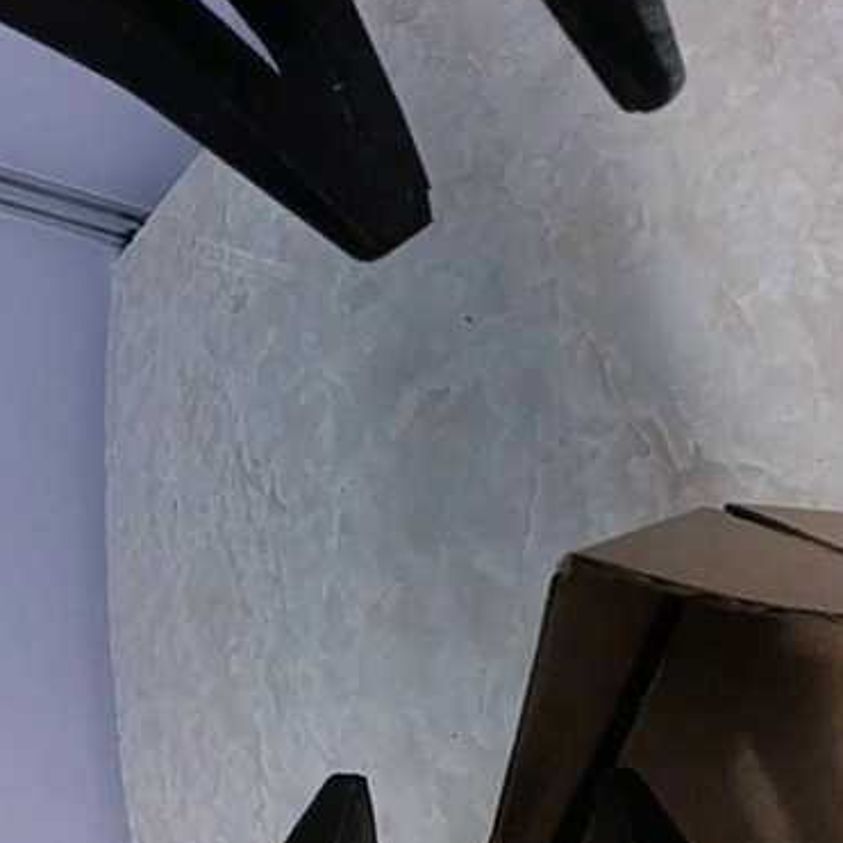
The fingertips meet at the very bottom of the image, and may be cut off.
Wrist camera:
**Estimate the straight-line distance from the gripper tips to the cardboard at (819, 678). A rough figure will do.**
About 0.05 metres

